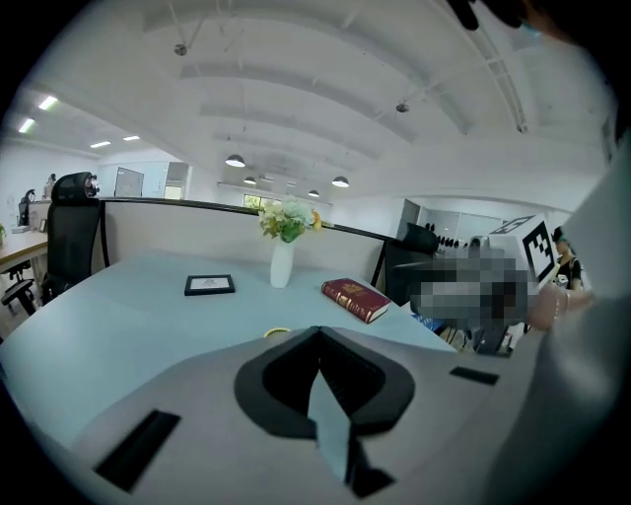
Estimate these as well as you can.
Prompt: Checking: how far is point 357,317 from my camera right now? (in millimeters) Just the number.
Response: 449

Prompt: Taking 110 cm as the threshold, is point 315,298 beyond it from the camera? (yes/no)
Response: no

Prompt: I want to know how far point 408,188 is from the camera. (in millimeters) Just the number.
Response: 3151

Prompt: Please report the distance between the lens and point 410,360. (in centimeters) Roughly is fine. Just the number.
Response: 5

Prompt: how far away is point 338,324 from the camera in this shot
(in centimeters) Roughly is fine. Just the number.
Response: 40

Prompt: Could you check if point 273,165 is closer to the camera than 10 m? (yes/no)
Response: yes

